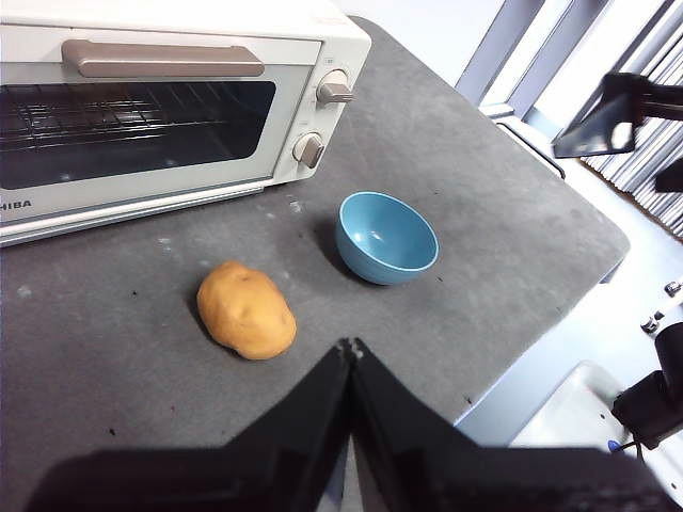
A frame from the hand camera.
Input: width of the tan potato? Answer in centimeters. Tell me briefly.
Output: I'd estimate 6.4 cm.
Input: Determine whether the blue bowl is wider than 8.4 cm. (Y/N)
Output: Y.
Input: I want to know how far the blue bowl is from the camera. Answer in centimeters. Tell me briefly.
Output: Looks like 58.1 cm.
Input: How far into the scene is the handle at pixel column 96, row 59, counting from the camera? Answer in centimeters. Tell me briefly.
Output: I'd estimate 29.2 cm.
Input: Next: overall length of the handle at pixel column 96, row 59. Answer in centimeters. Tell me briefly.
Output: 13.2 cm, roughly.
